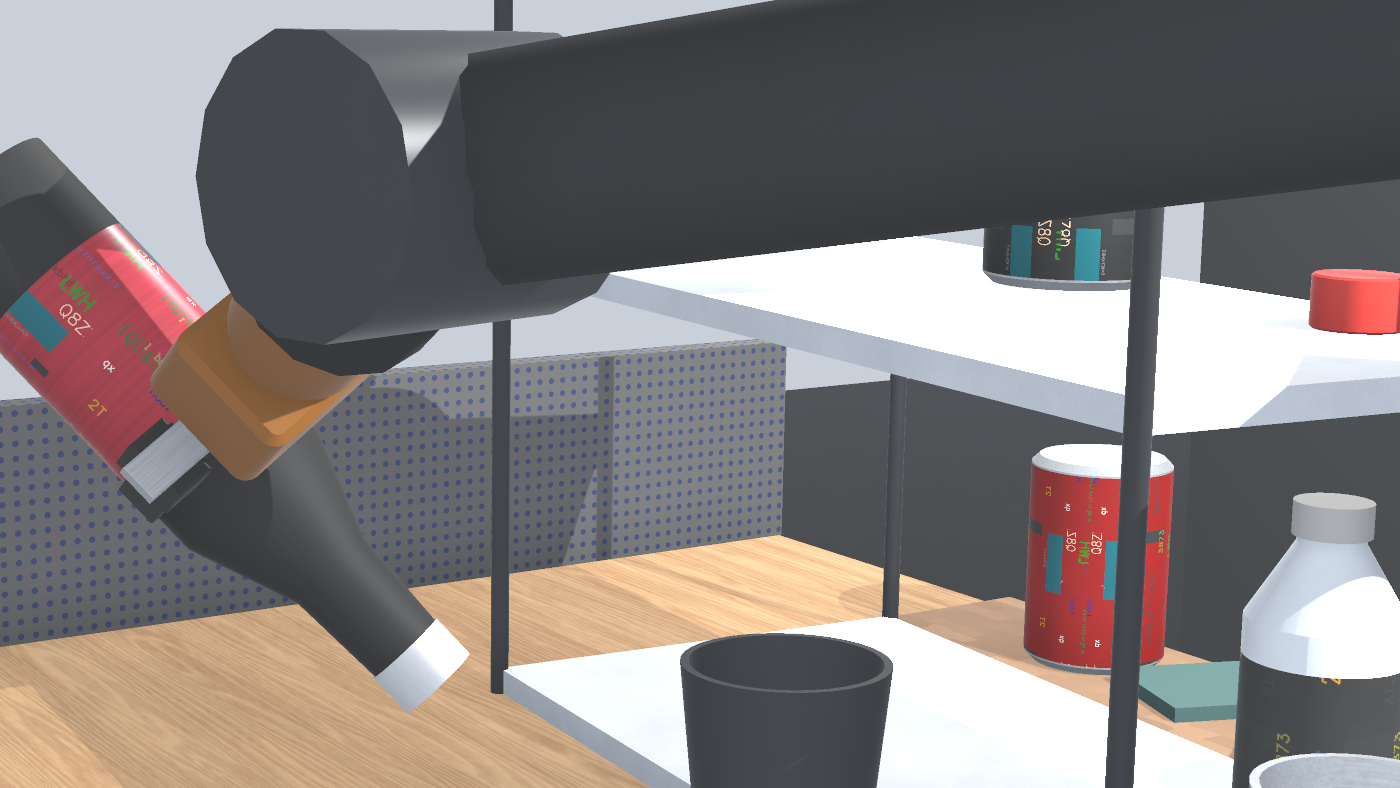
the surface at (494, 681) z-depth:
113.2cm
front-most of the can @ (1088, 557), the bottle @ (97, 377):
The bottle
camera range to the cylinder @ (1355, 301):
85.2cm
